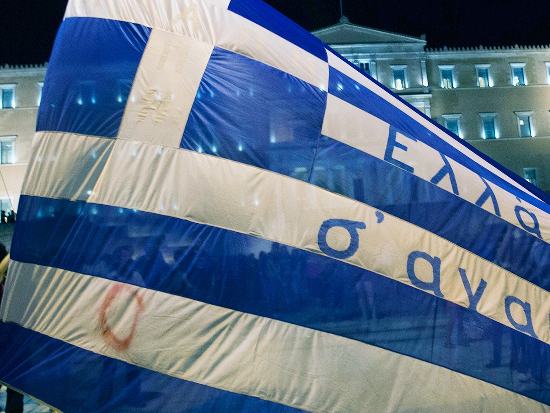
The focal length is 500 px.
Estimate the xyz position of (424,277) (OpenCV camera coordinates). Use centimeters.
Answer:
(98, 46, 324)

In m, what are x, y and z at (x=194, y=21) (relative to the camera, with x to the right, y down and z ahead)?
(-0.53, -1.22, 3.34)

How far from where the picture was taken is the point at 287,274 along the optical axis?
9.95 ft

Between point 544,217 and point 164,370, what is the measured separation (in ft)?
10.0

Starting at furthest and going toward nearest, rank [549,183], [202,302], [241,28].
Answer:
[549,183] > [241,28] > [202,302]

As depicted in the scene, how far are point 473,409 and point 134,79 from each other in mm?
2910

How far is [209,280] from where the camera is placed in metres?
2.97

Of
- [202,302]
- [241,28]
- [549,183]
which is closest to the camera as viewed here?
[202,302]

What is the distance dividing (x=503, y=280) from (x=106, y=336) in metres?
2.64

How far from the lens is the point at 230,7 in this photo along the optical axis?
3.52 m

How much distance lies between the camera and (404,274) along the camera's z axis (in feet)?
10.5

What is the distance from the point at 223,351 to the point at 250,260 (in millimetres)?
545

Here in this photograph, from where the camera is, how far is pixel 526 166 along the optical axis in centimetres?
3846

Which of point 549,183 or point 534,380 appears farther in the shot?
point 549,183

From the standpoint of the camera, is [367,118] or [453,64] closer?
[367,118]

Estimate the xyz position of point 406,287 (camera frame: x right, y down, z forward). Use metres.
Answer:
(0.84, 0.52, 3.17)

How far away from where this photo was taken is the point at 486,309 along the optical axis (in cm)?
331

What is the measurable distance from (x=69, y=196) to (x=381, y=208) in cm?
198

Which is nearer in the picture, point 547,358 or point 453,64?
point 547,358

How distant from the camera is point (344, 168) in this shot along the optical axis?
3.32 metres

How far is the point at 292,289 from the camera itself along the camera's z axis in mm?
3019

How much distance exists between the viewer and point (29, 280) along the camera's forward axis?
3.08m

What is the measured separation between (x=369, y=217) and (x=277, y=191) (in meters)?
0.65
